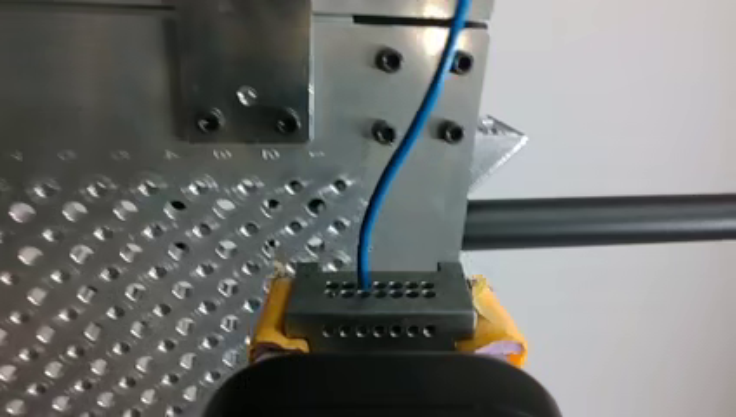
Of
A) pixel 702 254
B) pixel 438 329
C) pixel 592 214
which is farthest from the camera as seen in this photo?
pixel 702 254

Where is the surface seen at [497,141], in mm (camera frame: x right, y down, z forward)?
(62, -40, 257)

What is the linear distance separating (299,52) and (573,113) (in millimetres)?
187

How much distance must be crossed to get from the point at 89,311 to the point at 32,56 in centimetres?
11.0

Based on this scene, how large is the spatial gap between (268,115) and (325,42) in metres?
0.037

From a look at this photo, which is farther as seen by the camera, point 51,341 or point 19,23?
point 51,341

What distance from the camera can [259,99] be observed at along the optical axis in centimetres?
20.9

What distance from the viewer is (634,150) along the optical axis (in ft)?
1.095

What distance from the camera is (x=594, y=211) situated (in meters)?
0.304

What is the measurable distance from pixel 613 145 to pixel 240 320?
24.8 cm

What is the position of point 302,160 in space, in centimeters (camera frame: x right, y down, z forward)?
(-2.9, -2.7, 22.7)

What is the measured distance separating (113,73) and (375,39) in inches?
4.04

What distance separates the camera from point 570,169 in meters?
0.329

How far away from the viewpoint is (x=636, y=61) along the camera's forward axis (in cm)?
31.2

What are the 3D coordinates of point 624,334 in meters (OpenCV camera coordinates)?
(0.180, 0.079, 0.373)

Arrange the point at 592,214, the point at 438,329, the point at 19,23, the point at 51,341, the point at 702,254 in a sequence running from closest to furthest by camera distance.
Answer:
the point at 438,329 → the point at 19,23 → the point at 51,341 → the point at 592,214 → the point at 702,254

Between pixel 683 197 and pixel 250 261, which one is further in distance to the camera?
pixel 683 197

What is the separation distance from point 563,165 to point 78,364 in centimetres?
28.8

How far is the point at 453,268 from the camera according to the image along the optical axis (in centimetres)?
12.8

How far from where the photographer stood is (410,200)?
243mm

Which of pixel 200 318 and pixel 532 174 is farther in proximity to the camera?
pixel 532 174

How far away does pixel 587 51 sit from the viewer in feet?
0.991

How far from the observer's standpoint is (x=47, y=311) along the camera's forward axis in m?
0.233
